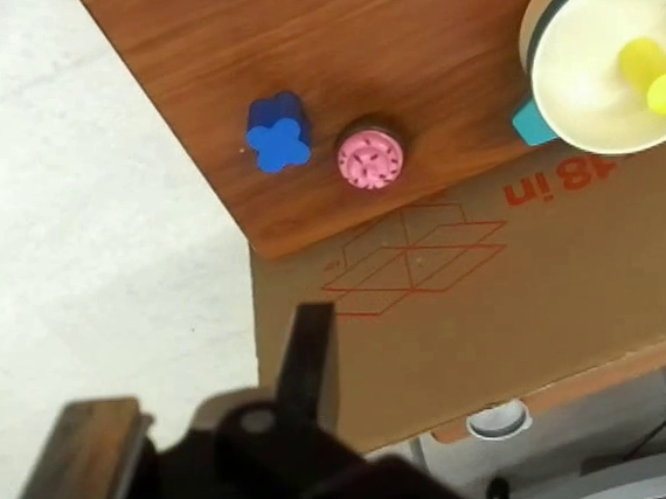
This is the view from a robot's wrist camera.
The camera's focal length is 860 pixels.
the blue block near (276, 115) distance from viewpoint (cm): 55.5
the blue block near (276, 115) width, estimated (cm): 4.1
